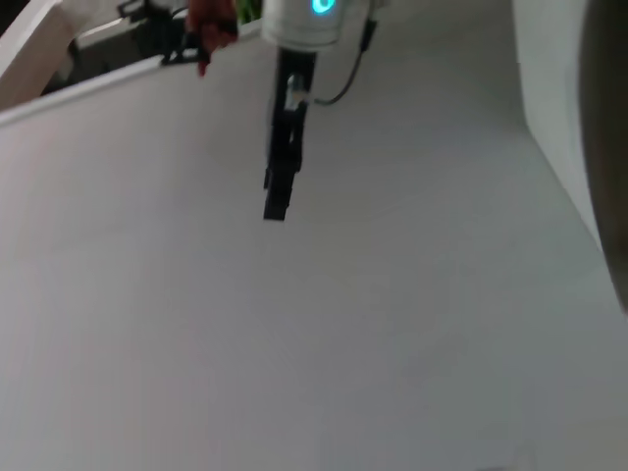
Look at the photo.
| distance camera to the surface at (89, 234) | 0.878 m. |
| the surface at (67, 353) depth value | 0.761 m. |
| measured depth of the surface at (256, 437) | 0.609 m. |
